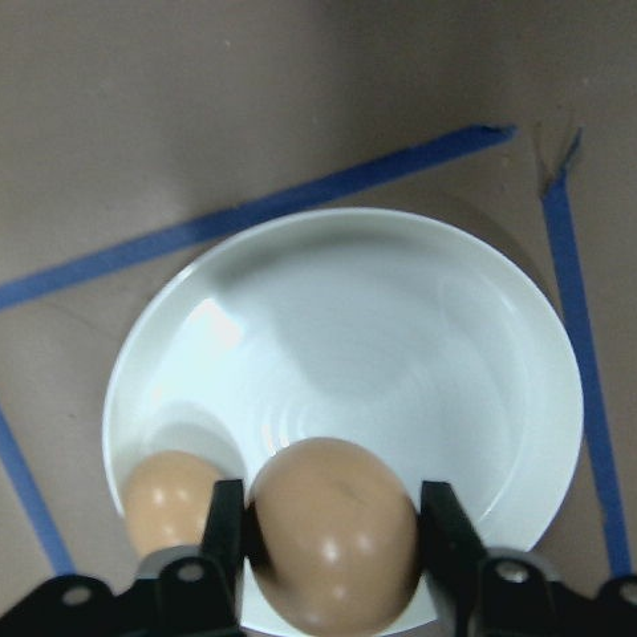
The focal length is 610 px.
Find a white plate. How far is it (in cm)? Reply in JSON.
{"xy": [414, 333], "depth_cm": 23.8}
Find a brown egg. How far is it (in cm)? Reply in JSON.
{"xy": [333, 535], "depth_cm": 13.3}
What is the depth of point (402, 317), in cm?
23.6
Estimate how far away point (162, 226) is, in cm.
23.2
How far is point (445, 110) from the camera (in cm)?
22.1
